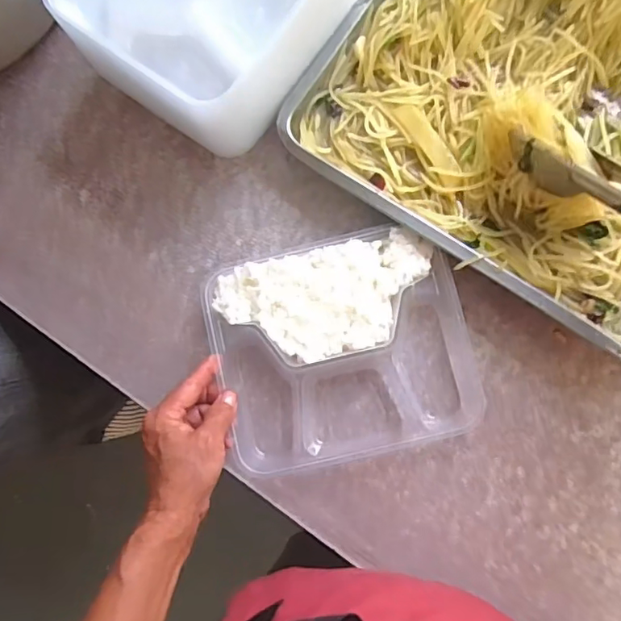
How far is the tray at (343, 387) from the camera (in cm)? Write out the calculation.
Edge pixels: (221, 379), (465, 324)
Actual size ≈ 21.5 cm
Size in the image = √((465 − 221)² + (379 − 324)²) = 250 px
Focal length ≈ 540 px
Depth = focal length × actual size / size in the image = 540 × 21.5 / 250 = 46.4 cm
